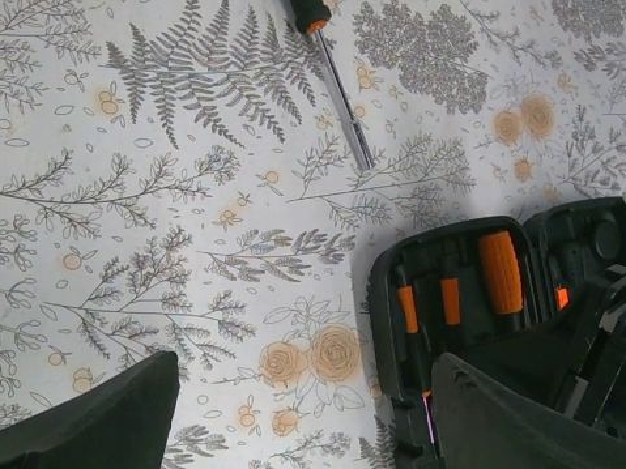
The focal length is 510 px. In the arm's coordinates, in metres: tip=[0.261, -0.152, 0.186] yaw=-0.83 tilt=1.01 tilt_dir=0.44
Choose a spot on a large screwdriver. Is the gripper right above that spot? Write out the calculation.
Large screwdriver: pixel (310, 11)
Going straight down, the gripper lands at: (180, 346)
Offset right in the image ~ 0.075 m
Offset up in the image ~ 0.221 m
Image right, in the arm's axes = (cos(yaw), sin(yaw)) = (cos(-0.83), sin(-0.83)) = (0.675, -0.738)
Image up, in the arm's axes = (-sin(yaw), cos(yaw)) = (0.738, 0.675)
Move = offset right * image right + offset up * image up = 0.075 * (0.675, -0.738) + 0.221 * (0.738, 0.675) = (0.214, 0.094) m
Target = tip + move = (0.261, -0.152) + (0.214, 0.094) = (0.475, -0.058) m
Length of the move = sqrt(0.214**2 + 0.094**2) = 0.234 m
Lined up (within 0.02 m)? 0.234 >= 0.02, so no
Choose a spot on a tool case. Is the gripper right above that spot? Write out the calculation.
Tool case: pixel (563, 246)
Going straight down, the gripper lands at: (180, 346)
Offset right in the image ~ 0.314 m
Offset up in the image ~ 0.083 m
Image right, in the arm's axes = (cos(yaw), sin(yaw)) = (cos(-0.83), sin(-0.83)) = (0.675, -0.738)
Image up, in the arm's axes = (-sin(yaw), cos(yaw)) = (0.738, 0.675)
Move = offset right * image right + offset up * image up = 0.314 * (0.675, -0.738) + 0.083 * (0.738, 0.675) = (0.273, -0.176) m
Target = tip + move = (0.261, -0.152) + (0.273, -0.176) = (0.534, -0.328) m
Length of the move = sqrt(0.273**2 + (-0.176)**2) = 0.325 m
Lined up (within 0.02 m)? 0.325 >= 0.02, so no
